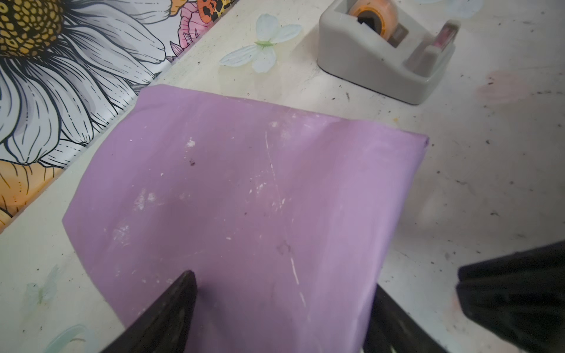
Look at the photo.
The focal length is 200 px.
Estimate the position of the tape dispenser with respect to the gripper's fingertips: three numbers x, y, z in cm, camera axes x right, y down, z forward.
[9.1, -14.8, 7.8]
